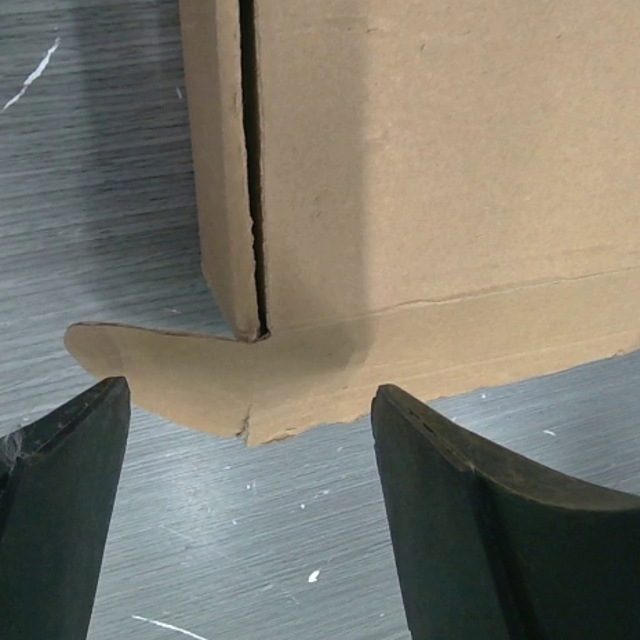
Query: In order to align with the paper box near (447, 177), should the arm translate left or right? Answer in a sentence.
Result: With respect to the fingers, the paper box near (447, 177) is located on the right.
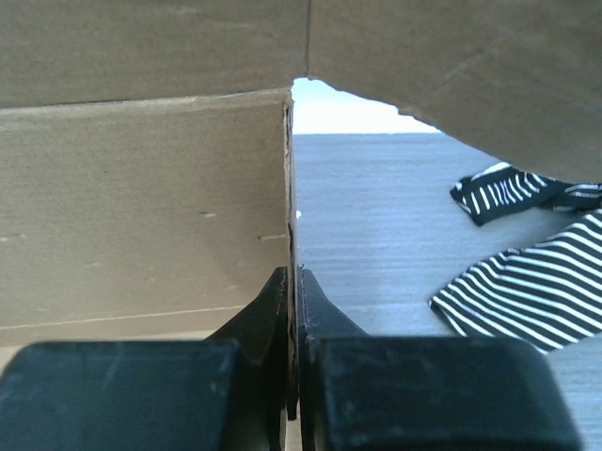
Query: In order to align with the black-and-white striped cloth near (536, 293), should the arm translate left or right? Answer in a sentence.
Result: With respect to the fingers, the black-and-white striped cloth near (536, 293) is located on the right.
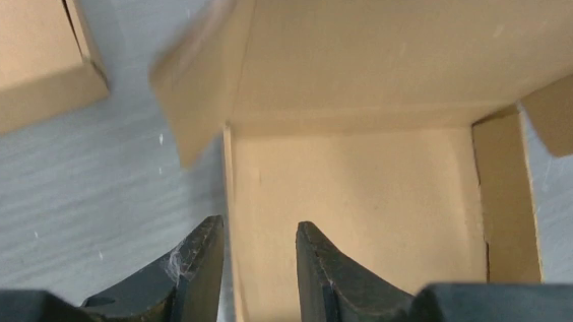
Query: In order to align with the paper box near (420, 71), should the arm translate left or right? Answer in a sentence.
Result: With respect to the fingers, the paper box near (420, 71) is located on the right.
